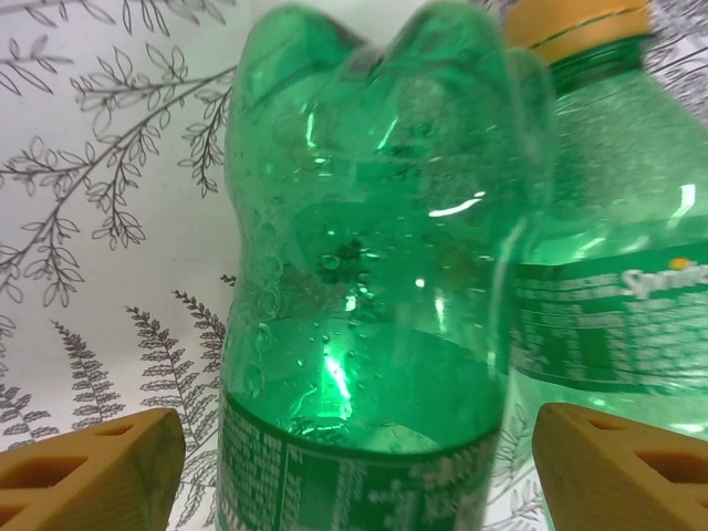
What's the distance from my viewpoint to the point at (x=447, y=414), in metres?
The point at (x=447, y=414) lies at roughly 0.073 m from the camera.
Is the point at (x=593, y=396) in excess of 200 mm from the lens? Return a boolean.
false
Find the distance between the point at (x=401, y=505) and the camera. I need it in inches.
The z-distance from the camera to the point at (x=401, y=505) is 2.8 in.
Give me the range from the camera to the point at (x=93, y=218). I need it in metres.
In this image, the depth of the point at (x=93, y=218) is roughly 0.106 m.
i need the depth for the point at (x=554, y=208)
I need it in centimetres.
The distance from the camera to the point at (x=554, y=208) is 9.5 cm.
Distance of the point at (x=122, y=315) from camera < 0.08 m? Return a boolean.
false
